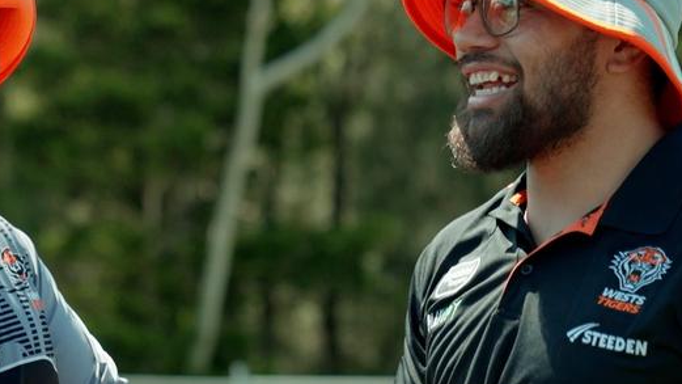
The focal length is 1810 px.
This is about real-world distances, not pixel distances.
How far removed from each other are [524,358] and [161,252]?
27.5 m

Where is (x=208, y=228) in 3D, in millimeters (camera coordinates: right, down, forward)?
(-2367, 656, 32315)

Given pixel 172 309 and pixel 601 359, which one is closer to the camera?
pixel 601 359

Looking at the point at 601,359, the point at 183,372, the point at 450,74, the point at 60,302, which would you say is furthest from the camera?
the point at 450,74

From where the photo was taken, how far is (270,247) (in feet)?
103

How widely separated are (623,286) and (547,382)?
9.1 inches

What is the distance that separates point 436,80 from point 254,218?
4.70m

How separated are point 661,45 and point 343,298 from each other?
31140 millimetres

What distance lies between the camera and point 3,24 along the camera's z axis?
422cm

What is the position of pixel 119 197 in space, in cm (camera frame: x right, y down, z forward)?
(-393, 9, 3201)

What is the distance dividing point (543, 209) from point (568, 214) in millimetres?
79

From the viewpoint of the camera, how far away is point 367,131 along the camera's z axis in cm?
3646

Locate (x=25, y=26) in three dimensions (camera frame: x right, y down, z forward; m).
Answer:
(-0.74, -0.39, 4.20)

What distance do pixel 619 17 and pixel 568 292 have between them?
562mm

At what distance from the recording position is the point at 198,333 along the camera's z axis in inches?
1131

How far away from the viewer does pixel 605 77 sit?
12.2 feet

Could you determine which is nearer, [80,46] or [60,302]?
[60,302]

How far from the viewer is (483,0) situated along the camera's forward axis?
12.4ft

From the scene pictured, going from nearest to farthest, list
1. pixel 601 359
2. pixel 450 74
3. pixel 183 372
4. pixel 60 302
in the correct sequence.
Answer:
pixel 601 359, pixel 60 302, pixel 183 372, pixel 450 74

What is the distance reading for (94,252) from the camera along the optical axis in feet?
98.3

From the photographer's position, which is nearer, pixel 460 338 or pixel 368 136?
pixel 460 338

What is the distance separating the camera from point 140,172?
31177 mm

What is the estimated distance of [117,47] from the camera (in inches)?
1186
